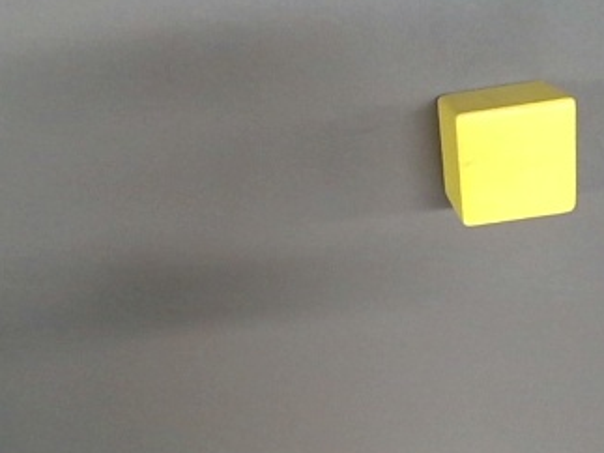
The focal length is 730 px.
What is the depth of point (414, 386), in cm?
40.6
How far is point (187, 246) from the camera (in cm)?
37.4
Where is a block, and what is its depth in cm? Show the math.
Location: (507, 154)
Edges: (502, 86), (519, 220)
Span in the image = √((519 − 502)² + (220 − 86)²) = 135 px
Physical span ≈ 6.1 cm
Depth = focal length × physical span ÷ span in the image = 730 × 6.1 ÷ 135 = 33.0 cm
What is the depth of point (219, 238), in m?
0.373
